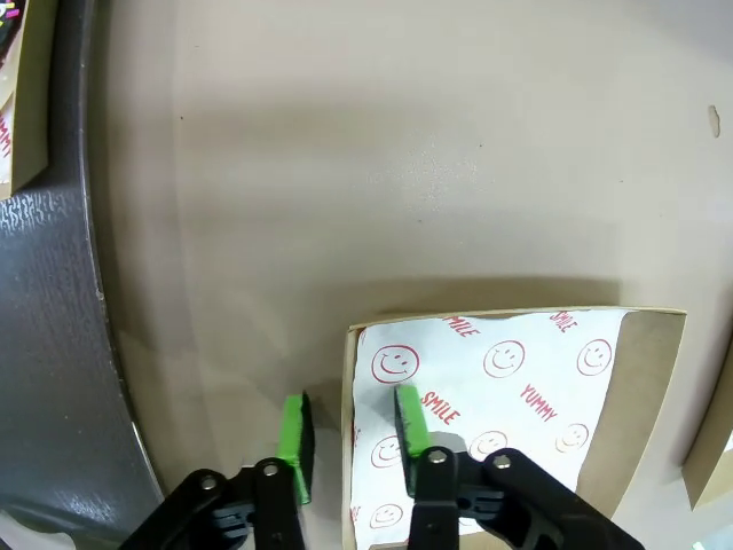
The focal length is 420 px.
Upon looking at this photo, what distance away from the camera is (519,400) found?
17.1cm

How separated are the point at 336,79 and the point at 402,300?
83 mm

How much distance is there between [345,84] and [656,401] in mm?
180

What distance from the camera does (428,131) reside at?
138mm

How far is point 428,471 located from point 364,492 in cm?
9.5

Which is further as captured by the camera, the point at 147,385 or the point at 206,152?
the point at 147,385

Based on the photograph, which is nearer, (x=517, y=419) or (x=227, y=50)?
(x=227, y=50)

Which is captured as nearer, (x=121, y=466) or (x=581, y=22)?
(x=581, y=22)

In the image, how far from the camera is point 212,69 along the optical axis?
0.126 m

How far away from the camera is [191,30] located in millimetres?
121

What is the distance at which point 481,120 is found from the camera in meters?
0.138

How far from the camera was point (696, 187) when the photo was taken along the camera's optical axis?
0.149m

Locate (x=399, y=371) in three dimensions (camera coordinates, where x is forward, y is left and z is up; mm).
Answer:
(158, -16, -34)

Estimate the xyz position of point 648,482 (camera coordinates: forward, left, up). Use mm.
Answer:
(204, -191, -132)

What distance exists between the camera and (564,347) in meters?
0.166

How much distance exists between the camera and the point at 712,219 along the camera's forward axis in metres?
0.155

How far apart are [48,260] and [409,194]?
0.146 meters
